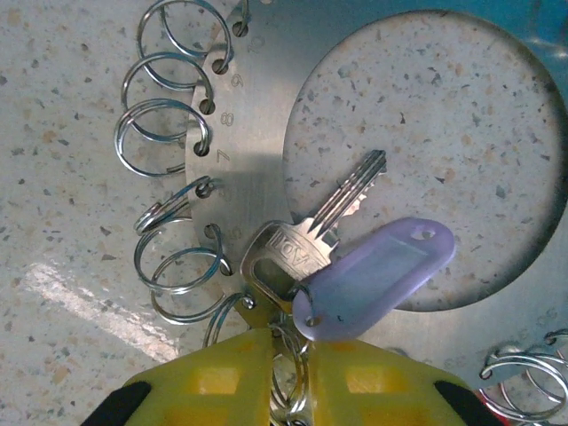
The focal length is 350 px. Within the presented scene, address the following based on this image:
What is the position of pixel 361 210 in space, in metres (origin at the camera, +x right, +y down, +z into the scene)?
(0.023, -0.002, 0.103)

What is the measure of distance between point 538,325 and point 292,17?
12.2cm

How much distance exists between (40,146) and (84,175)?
1.4cm

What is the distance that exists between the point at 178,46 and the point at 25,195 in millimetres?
59

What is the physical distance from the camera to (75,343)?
0.328 ft

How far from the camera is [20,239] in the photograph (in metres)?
0.10

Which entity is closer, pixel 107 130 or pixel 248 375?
pixel 248 375

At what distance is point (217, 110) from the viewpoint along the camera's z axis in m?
0.10

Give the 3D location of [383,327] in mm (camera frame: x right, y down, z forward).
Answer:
(30, 34, 107)

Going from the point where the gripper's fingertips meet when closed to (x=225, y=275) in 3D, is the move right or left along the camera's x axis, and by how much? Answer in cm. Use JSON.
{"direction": "left", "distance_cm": 1.9}

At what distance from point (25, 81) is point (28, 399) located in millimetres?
90

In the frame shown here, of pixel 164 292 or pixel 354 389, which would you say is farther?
pixel 164 292

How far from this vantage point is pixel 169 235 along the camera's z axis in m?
0.10

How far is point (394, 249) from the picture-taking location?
0.336ft

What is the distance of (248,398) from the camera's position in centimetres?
6.0

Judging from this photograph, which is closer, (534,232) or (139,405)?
(139,405)

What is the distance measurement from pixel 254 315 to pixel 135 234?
41mm

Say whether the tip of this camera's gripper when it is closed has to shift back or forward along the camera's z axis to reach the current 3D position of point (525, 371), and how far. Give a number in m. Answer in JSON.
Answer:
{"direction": "forward", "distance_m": 0.020}

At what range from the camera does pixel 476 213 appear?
10.6 cm

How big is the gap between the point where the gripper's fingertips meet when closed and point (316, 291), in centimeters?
1.6

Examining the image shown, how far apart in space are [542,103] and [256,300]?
10.5 cm

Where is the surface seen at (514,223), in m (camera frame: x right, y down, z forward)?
(0.071, 0.002, 0.107)

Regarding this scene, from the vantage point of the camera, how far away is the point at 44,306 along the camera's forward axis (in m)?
0.10

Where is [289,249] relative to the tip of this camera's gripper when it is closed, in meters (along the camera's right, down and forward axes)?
(0.000, -0.025, 0.008)

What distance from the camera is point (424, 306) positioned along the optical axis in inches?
4.23
